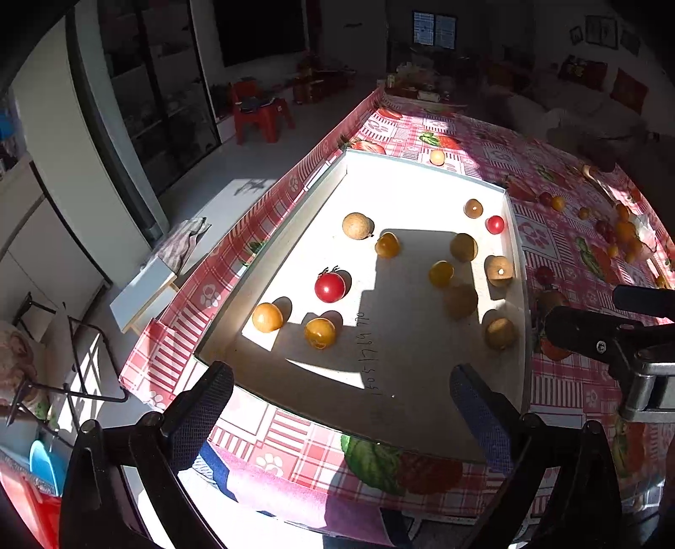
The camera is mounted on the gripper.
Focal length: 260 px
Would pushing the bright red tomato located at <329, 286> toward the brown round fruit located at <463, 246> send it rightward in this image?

yes

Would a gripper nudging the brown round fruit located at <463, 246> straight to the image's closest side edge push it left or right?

right

